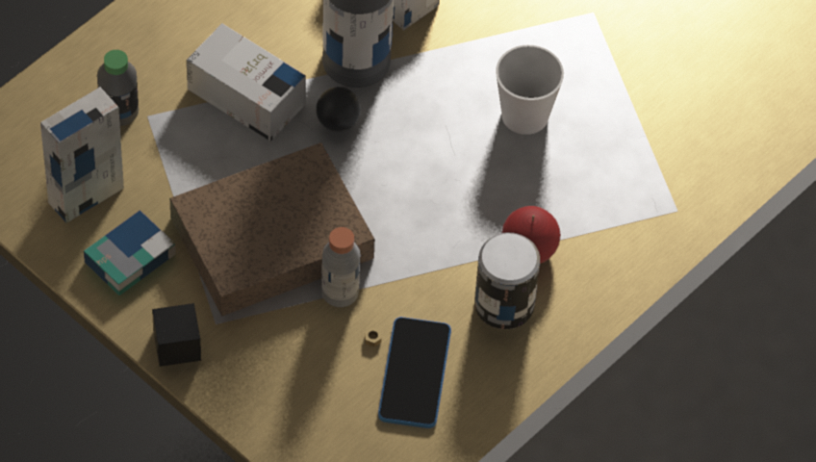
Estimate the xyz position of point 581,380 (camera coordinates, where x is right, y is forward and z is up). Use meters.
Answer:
(0.188, 3.596, -0.162)

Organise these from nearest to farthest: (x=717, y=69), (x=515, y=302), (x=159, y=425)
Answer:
(x=515, y=302), (x=717, y=69), (x=159, y=425)

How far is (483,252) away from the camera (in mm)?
3983

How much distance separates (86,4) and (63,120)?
1.337 m

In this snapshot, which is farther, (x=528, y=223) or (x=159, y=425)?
(x=159, y=425)

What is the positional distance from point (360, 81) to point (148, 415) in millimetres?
864

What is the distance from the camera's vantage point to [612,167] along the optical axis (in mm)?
4191

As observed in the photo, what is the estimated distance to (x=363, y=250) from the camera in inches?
160.47

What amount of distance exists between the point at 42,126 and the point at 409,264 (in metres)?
0.485

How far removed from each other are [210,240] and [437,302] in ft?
0.948

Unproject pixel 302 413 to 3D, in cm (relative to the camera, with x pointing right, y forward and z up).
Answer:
(-12.6, 397.9, -21.9)

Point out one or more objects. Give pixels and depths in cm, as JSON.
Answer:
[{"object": "cube", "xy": [176, 334], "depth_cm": 397.4}, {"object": "box", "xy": [83, 154], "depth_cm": 402.8}]

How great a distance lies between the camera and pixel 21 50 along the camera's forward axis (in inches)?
206.69

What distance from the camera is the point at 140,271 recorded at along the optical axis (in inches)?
159.79

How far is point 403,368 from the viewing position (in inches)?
157.84

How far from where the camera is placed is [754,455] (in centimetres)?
429.8

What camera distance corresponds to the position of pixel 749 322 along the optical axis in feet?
12.809

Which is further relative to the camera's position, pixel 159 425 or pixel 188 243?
pixel 159 425
